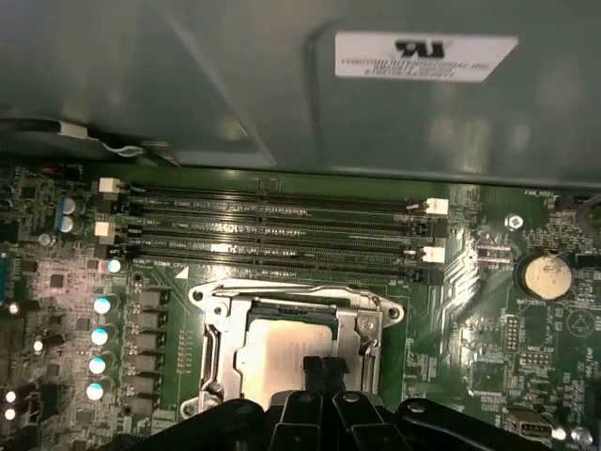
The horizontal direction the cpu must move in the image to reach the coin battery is right.
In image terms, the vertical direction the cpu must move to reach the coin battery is up.
